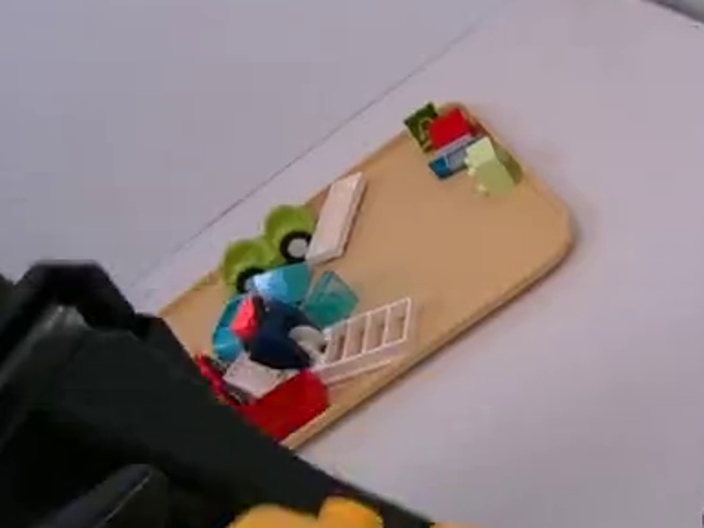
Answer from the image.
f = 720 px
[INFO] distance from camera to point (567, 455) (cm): 35
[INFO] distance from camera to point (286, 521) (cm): 9
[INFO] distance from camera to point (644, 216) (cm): 42
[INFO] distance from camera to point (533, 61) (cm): 63
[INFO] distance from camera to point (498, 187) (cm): 51
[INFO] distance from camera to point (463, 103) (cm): 65
